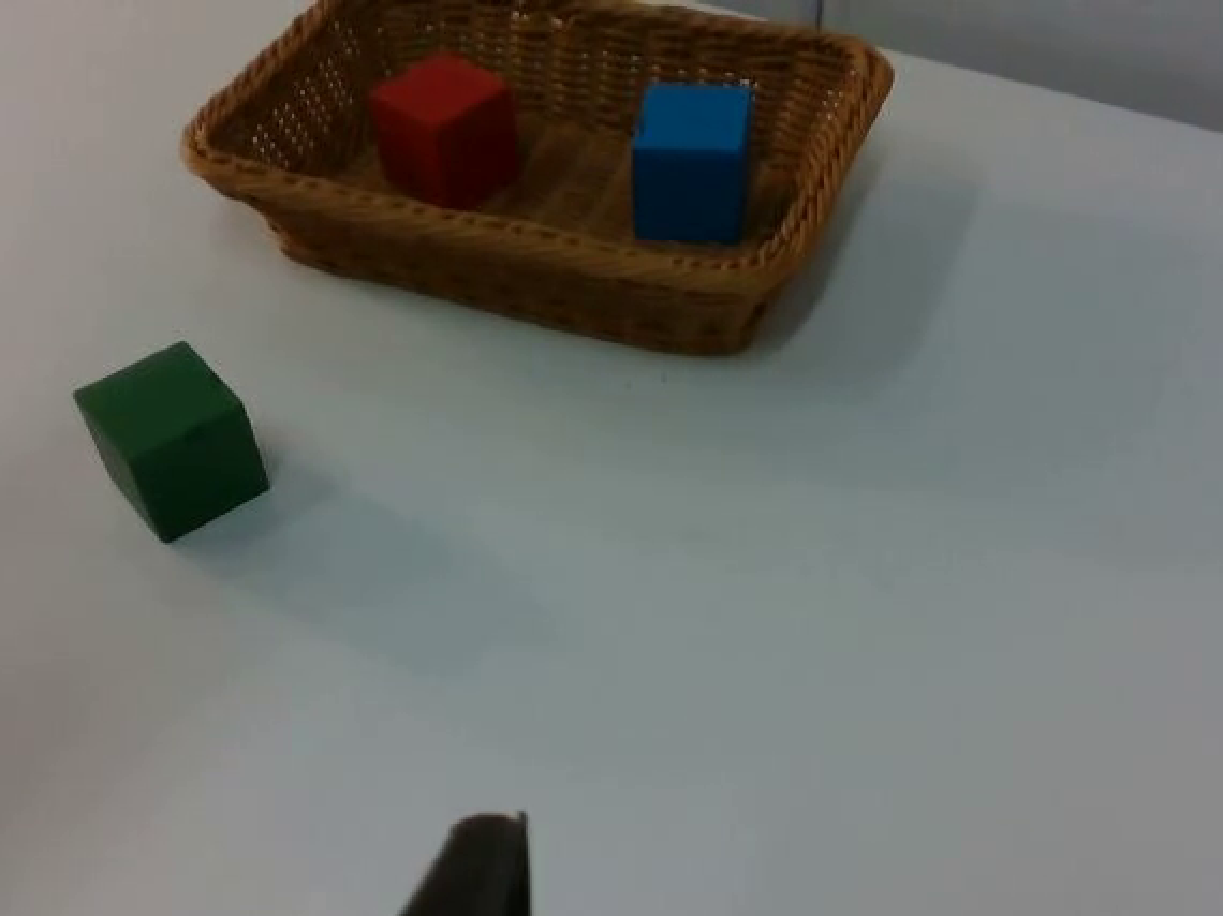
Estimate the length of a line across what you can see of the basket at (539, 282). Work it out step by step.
Real size ≈ 29.7 cm
Edge pixels: (208, 99), (832, 207)
Apparent size = √((832 - 208)² + (207 - 99)²) = 633 px
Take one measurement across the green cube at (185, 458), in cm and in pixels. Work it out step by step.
Real size ≈ 6.9 cm
Edge pixels: (138, 360), (214, 519)
Apparent size = √((214 - 138)² + (519 - 360)²) = 176 px
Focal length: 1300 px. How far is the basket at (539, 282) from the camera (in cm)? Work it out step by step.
Depth = focal length × real size / apparent size = 1300 × 29.7 / 633 = 61.0 cm
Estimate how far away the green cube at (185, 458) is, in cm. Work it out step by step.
Depth = focal length × real size / apparent size = 1300 × 6.9 / 176 = 51.0 cm
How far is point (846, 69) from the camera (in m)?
0.62
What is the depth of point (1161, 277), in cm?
60.0
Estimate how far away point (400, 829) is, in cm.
43.6
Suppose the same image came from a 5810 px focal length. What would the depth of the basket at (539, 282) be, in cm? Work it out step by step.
Depth = focal length × real size / apparent size = 5810 × 29.7 / 633 = 272.6 cm
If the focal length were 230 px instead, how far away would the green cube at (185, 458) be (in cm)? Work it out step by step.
Depth = focal length × real size / apparent size = 230 × 6.9 / 176 = 9.0 cm
